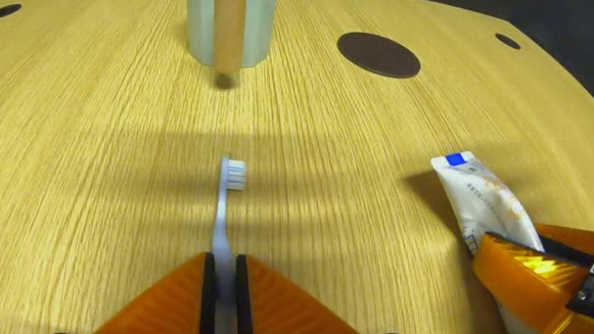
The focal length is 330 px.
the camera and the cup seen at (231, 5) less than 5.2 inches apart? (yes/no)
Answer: No
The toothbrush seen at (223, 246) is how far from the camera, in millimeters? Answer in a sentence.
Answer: The camera is separated from the toothbrush seen at (223, 246) by 156 millimeters.
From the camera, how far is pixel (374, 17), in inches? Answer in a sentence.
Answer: The distance from the camera to pixel (374, 17) is 15.1 inches.
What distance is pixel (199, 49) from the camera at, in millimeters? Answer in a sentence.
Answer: From where the picture was taken, pixel (199, 49) is about 243 millimeters away.
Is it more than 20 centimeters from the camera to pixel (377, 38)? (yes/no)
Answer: Yes
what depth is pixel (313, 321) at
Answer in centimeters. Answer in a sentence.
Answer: Relative to the camera, pixel (313, 321) sits at a depth of 9.9 centimeters.
